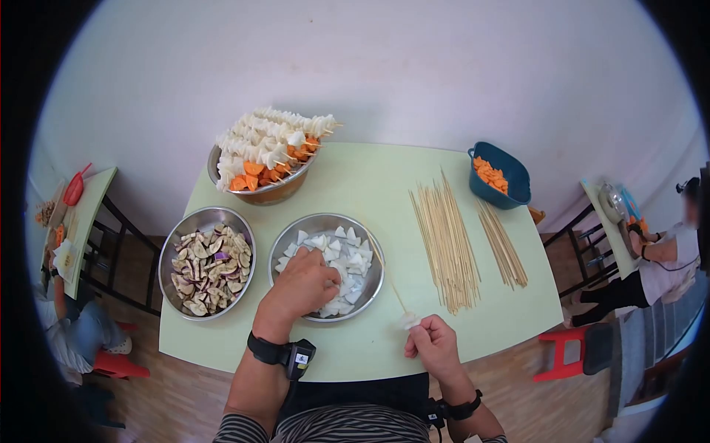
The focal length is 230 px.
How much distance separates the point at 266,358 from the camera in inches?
10.04

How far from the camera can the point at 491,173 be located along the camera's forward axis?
588 millimetres

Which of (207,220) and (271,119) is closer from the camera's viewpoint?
(271,119)

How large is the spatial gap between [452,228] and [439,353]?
29.8 centimetres

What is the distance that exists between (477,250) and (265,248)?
526 millimetres

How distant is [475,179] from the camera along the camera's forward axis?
1.810 feet

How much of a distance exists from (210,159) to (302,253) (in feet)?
1.039

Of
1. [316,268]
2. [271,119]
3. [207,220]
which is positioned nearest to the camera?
[316,268]

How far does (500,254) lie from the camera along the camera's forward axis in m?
0.495

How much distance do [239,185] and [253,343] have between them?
0.263 metres

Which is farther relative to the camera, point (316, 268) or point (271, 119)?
point (271, 119)

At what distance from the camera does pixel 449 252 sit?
1.571 feet

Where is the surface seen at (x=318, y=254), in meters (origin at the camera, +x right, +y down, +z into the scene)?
(-0.088, 0.061, 0.379)

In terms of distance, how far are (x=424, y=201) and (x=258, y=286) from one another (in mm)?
417

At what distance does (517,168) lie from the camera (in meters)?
0.589

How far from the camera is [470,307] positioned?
0.421 metres

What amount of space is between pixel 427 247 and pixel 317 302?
0.268 metres

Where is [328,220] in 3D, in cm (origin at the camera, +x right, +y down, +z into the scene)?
(-9.2, 0.4, 49.7)

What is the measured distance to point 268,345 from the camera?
0.263 metres

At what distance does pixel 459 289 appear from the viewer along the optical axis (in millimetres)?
433

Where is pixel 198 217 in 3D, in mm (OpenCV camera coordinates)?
(-447, -3, 470)

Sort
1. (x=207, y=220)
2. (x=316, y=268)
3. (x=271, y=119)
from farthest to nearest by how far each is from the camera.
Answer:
(x=207, y=220) > (x=271, y=119) > (x=316, y=268)

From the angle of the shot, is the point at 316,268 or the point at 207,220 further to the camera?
the point at 207,220
